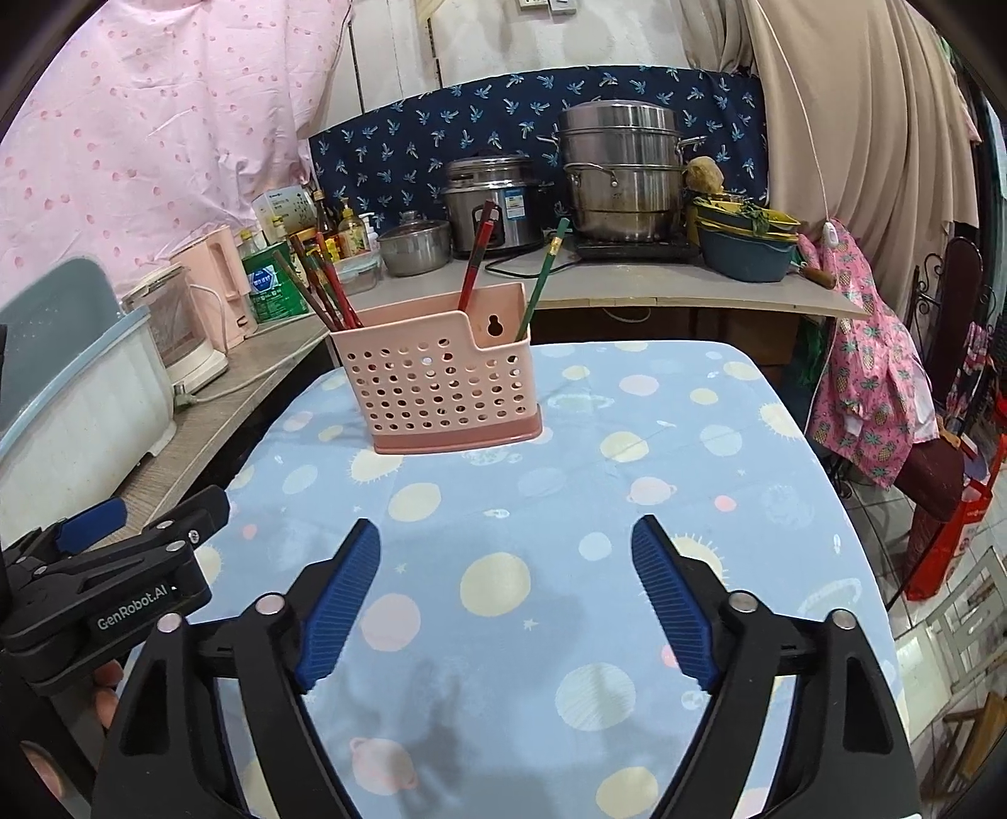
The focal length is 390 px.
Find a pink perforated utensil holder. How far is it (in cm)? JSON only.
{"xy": [435, 379], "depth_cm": 35.5}
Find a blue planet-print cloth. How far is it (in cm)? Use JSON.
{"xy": [508, 678], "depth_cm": 21.0}
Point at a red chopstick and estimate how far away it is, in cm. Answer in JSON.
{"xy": [488, 220], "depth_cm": 27.9}
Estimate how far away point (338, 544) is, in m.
0.316
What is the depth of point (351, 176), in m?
1.030
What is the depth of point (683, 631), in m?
0.070
